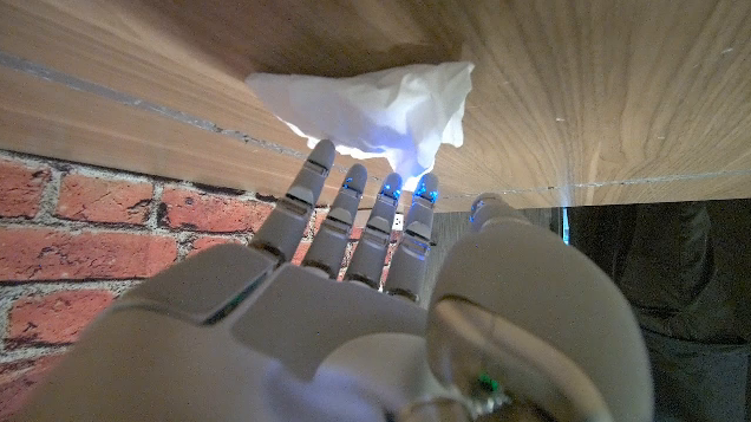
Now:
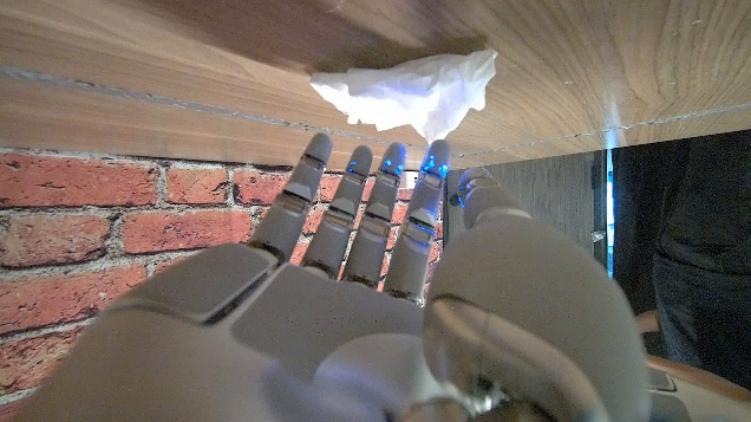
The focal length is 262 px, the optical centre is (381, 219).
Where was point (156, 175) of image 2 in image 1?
[45, 180]
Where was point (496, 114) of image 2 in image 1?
[474, 150]
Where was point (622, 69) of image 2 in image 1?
[622, 108]
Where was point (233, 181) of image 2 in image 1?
[160, 199]
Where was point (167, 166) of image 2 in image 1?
[65, 170]
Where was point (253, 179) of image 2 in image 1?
[189, 199]
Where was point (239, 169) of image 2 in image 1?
[171, 186]
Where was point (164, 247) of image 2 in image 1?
[35, 276]
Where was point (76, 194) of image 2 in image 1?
out of view
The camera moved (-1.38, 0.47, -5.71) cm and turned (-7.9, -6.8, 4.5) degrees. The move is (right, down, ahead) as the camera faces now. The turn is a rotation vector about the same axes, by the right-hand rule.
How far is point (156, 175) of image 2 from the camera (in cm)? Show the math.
Same point in image 1: (45, 180)
Lens distortion: small
Corrected for the turn = (45, 180) rotated by (7.9, 6.8, -4.5) degrees = (108, 173)
Disparity in x = 108 - 156 = -48 px
Pixels from centre = 108 - 381 = -273 px
Depth = (focal length * move right - pixels from centre * move ahead) / disparity = (262 * (-1.38) - (-273) * (-5.71)) / (-48) = (-361.56 - 1558.83) / (-48) = -1920.39 / (-48) = 40.0 cm
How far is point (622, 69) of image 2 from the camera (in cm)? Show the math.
Same point in image 1: (622, 108)
Lens distortion: small, but non-square pixels can throw off triangulation
Depth ~ 19.3 cm
